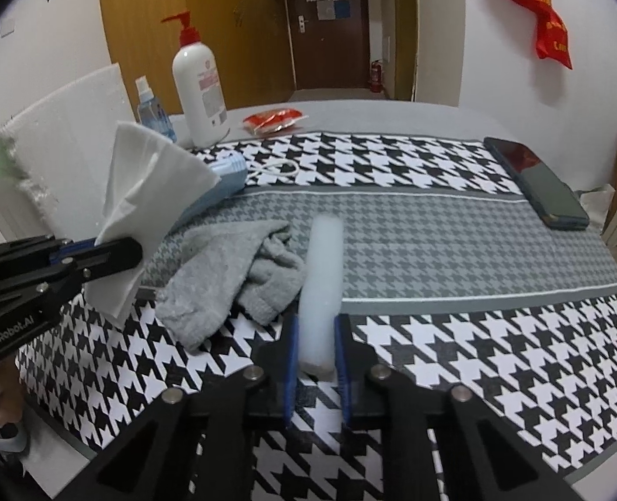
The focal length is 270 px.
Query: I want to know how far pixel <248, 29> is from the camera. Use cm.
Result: Roughly 152.7cm.
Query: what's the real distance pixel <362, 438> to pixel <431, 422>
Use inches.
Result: 1.9in
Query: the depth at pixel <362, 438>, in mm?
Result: It's about 97mm away.
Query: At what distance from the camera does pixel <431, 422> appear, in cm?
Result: Somewhere near 6.2cm.
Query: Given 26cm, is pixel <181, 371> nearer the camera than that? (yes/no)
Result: Yes.
